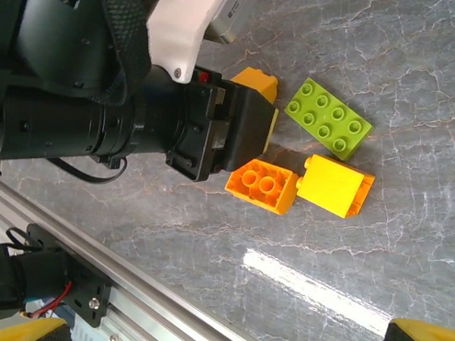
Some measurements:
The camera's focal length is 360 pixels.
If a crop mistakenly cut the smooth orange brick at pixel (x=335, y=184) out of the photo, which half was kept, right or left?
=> left
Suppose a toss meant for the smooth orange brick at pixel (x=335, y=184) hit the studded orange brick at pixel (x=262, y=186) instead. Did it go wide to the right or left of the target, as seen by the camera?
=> left
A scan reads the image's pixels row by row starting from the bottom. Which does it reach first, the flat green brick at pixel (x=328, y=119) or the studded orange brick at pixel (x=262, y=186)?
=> the studded orange brick
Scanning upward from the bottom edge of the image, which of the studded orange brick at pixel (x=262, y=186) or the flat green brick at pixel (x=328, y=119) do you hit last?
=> the flat green brick
